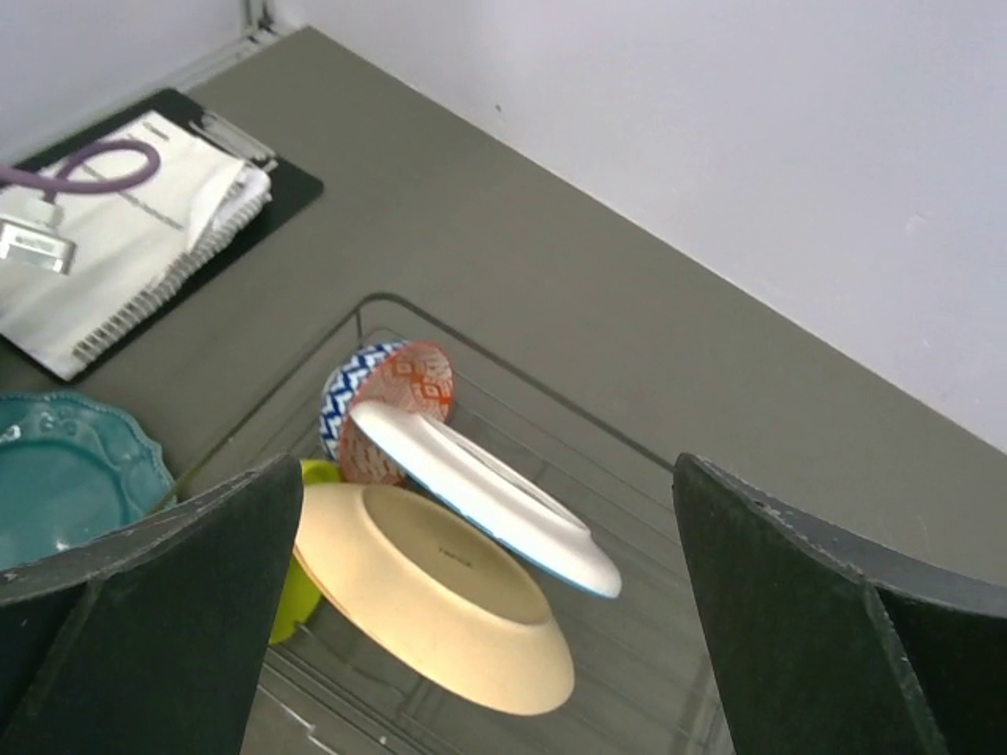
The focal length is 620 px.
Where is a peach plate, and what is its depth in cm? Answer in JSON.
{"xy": [441, 606], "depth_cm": 29.9}
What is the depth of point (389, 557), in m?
0.308
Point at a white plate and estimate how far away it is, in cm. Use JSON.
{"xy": [488, 496], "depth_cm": 31.2}
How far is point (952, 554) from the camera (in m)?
0.602
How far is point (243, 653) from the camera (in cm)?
11.3
